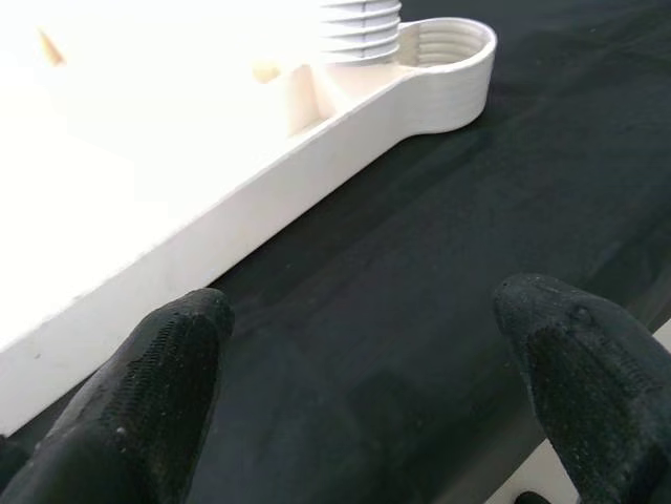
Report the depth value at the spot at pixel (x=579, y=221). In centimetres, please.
~20.7 cm
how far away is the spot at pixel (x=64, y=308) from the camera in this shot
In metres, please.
~0.173 m
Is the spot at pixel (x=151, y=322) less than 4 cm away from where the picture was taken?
No
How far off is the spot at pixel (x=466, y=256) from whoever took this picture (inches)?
~8.0 in
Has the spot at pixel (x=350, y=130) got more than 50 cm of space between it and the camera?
No
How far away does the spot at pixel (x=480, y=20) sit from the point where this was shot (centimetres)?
~33.0 cm
